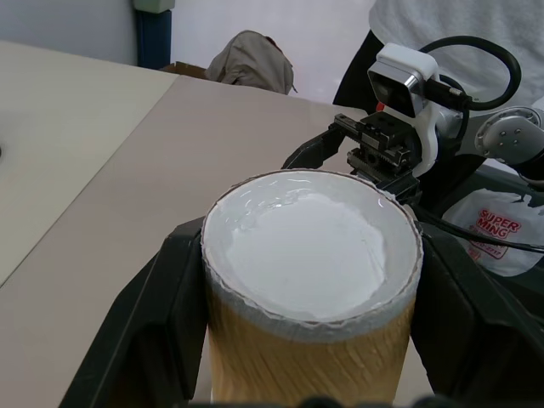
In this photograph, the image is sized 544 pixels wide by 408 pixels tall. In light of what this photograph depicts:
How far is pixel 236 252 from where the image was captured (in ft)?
0.251

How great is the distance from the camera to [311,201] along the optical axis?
0.090 meters

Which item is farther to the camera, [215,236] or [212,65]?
[212,65]

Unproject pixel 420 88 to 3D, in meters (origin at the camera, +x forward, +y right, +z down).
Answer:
(0.228, 0.102, -0.081)

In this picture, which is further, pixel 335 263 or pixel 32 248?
pixel 32 248

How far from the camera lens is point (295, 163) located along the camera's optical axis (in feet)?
0.848

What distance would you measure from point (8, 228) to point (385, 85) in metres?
0.336

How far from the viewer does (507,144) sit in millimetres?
314

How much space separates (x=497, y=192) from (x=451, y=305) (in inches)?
39.18

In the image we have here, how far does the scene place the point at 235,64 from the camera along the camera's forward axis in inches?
44.68

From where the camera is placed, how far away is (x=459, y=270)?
0.067 metres

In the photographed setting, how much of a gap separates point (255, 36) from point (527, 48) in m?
0.833

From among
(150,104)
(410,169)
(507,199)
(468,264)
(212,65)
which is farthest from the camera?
(212,65)

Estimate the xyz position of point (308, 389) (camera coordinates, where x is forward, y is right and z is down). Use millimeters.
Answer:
(68, 8, 38)

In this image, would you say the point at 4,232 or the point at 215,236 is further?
the point at 4,232

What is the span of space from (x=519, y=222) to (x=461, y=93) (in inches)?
33.39

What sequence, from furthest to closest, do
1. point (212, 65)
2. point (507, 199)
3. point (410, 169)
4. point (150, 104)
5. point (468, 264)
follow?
point (212, 65), point (507, 199), point (150, 104), point (410, 169), point (468, 264)

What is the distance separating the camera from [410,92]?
226 mm

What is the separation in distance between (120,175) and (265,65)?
89.7 cm

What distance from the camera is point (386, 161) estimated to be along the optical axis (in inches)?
10.48

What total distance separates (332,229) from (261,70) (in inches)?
45.24

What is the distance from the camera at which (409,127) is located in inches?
10.35

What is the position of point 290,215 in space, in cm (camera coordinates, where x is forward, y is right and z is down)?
(8.6, 0.5, 0.3)
